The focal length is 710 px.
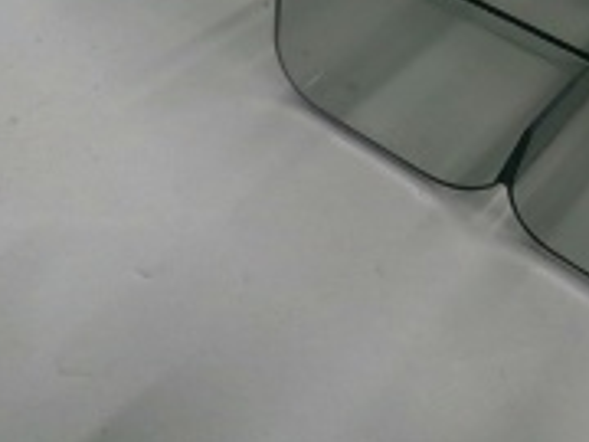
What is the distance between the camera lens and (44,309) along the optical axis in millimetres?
126

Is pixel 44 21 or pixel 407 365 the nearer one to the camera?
pixel 407 365

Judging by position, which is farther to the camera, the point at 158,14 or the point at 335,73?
the point at 158,14

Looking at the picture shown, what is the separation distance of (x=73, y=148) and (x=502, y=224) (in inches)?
3.66

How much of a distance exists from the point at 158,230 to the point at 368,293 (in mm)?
43

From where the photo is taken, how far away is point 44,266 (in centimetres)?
13.2

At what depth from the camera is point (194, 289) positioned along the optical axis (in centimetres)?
13.2

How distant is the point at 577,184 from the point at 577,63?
0.084 ft

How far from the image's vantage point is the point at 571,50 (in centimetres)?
11.7

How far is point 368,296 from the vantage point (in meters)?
0.14

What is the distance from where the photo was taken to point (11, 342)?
0.397ft

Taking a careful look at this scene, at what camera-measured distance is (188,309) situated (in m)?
0.13

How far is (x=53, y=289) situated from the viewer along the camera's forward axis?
0.422 feet

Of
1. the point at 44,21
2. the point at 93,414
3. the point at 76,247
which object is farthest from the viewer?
the point at 44,21

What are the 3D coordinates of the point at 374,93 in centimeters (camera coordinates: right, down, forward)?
(1.7, -2.7, 15.1)

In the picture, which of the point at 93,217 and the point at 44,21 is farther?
the point at 44,21

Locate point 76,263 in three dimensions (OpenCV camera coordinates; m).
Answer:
(-0.042, 0.008, 0.133)

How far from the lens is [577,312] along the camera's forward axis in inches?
5.47

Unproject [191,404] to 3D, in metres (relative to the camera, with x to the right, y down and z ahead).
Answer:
(-0.017, 0.031, 0.118)

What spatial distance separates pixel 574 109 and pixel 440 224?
0.04 metres

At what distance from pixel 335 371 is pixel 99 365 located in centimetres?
4.1

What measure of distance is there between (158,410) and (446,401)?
5.0cm

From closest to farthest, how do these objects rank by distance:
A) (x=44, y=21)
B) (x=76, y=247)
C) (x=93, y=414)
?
(x=93, y=414), (x=76, y=247), (x=44, y=21)
